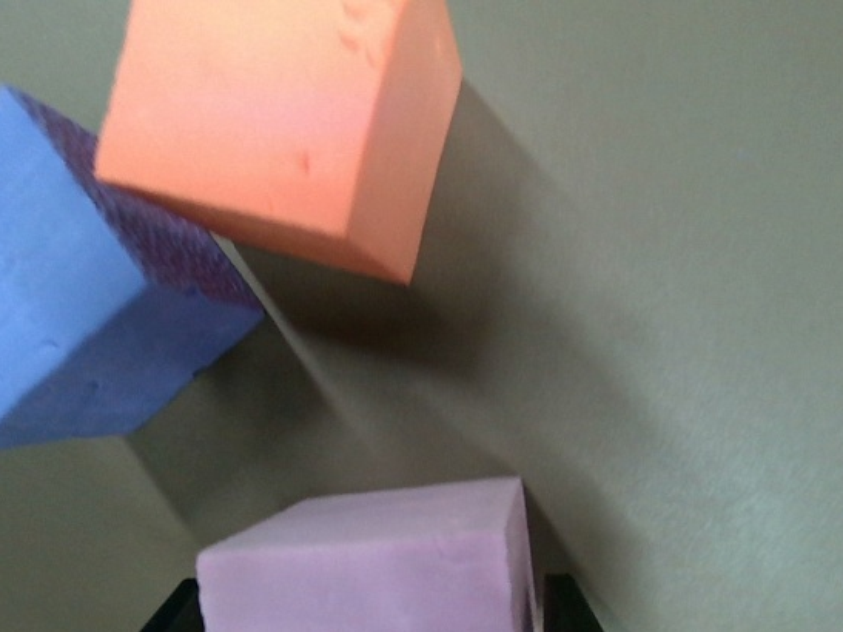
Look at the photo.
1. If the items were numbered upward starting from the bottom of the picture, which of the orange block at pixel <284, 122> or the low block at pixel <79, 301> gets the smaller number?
the low block
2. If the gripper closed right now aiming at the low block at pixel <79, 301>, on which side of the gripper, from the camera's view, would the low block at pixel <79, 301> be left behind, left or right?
left
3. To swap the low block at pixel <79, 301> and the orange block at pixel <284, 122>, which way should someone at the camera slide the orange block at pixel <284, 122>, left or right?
left
